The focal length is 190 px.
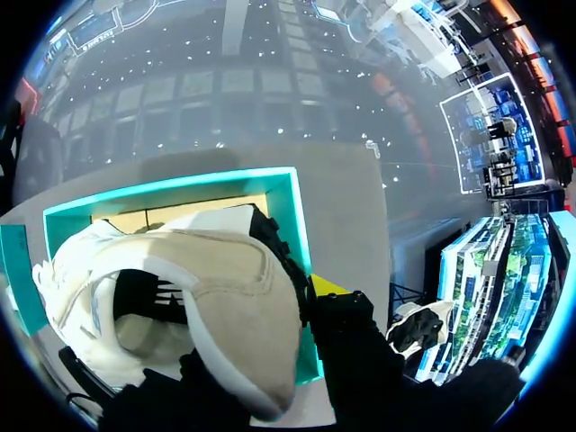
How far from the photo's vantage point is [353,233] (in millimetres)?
386

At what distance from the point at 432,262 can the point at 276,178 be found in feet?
7.261

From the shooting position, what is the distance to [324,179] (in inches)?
14.60

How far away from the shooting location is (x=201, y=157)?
299 mm

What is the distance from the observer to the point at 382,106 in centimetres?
141.0

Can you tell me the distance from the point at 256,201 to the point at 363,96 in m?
1.451

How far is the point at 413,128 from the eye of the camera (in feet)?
5.213

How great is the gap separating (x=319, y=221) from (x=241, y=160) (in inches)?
7.27

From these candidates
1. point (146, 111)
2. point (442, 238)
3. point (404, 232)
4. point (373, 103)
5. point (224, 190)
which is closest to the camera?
point (224, 190)

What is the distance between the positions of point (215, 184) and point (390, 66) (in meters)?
2.468

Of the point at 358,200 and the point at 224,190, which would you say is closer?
the point at 224,190

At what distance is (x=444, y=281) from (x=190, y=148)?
2060mm

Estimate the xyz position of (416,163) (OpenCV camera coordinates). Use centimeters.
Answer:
(122.6, -43.5, 156.3)

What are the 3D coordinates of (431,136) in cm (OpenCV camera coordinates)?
(167.8, -85.5, 172.9)

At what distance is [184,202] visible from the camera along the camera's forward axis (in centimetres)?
26.3

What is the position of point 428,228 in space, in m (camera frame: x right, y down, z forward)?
(1.423, 0.216, 1.609)

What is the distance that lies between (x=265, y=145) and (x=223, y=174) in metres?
0.184

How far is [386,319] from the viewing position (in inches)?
16.29

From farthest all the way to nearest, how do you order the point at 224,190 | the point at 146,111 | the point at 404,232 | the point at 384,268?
the point at 404,232
the point at 384,268
the point at 146,111
the point at 224,190

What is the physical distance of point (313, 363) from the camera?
20.6cm

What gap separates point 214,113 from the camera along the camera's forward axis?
0.332 meters

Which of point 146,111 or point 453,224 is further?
point 453,224

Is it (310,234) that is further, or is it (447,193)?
(447,193)
